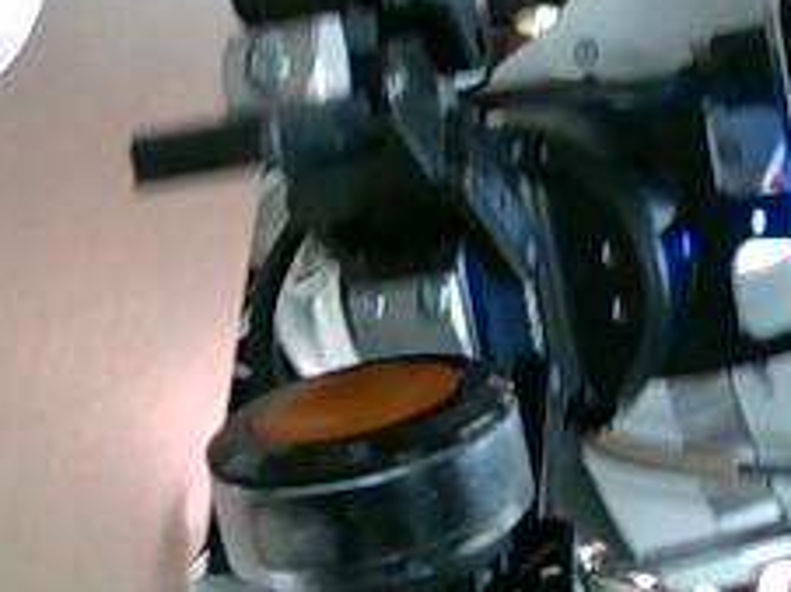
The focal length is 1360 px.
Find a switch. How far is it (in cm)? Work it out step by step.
Pixel: (372, 516)
Opposite edges: (218, 526), (524, 439)
Size in the image = √((524 − 218)² + (526 − 439)²) = 318 px
Physical size ≈ 3.7 cm
Depth = focal length × physical size ÷ size in the image = 1360 × 3.7 ÷ 318 = 15.8 cm
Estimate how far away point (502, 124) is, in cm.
27.3
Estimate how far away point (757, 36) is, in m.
0.274
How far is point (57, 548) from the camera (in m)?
1.168
